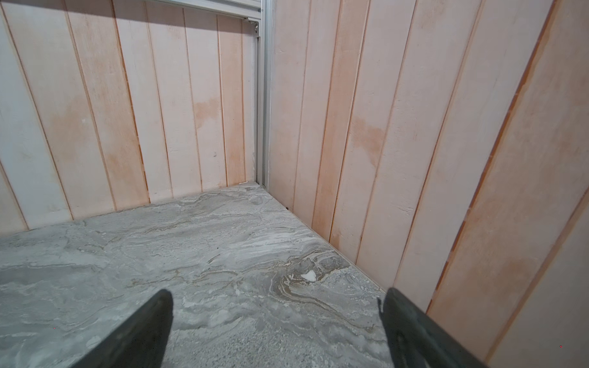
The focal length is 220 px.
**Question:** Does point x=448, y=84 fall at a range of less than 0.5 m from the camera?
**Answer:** yes

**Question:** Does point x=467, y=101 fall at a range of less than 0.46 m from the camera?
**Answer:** yes

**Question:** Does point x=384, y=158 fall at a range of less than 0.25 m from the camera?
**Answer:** no

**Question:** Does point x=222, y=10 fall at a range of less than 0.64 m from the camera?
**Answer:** yes

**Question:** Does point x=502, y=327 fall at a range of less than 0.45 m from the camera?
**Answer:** yes

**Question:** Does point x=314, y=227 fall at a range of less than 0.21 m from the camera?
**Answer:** no

